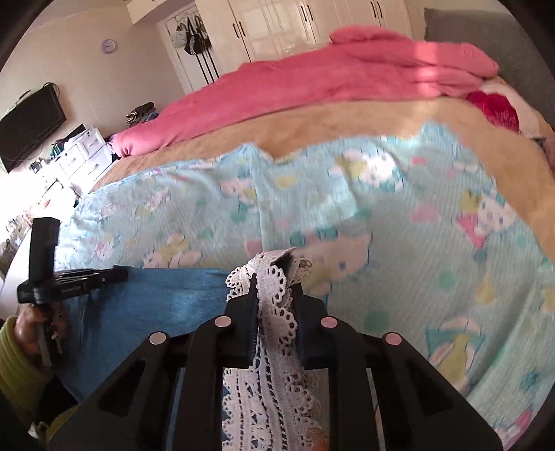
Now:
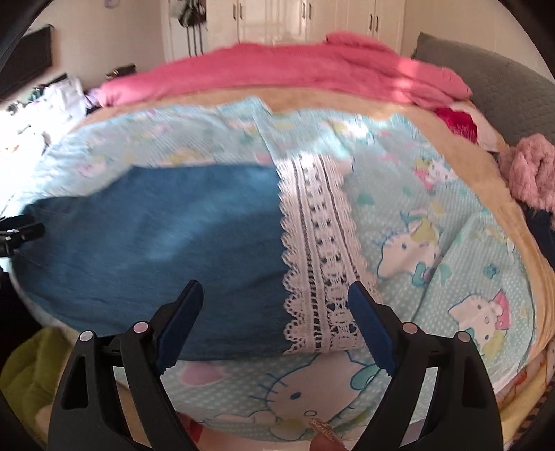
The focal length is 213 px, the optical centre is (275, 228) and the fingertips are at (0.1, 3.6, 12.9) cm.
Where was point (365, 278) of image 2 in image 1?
out of view
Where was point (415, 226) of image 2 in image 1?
[442, 355]
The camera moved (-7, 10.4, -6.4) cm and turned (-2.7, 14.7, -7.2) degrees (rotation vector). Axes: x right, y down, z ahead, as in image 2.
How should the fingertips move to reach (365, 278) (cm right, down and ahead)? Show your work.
In image 1: out of view, so can't triangulate
Depth by eye ~ 13.9 cm
Right of the camera ~ 6.4 cm
Down from the camera ~ 3.6 cm
Offset = (right, down, depth) - fingertips = (6.4, 3.6, 13.9) - (0.1, 3.6, 12.9) = (6.3, 0.0, 1.0) cm
Between the fingers? no
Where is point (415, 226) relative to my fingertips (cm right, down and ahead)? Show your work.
In image 1: (442, 355)
Lens distortion: too large to triangulate
Depth by eye ~ 19.7 cm
Right of the camera ~ 15.4 cm
Down from the camera ~ -0.1 cm
Offset = (right, down, depth) - fingertips = (15.4, -0.1, 19.7) - (0.1, 3.6, 12.9) = (15.3, -3.7, 6.8) cm
Between the fingers? no
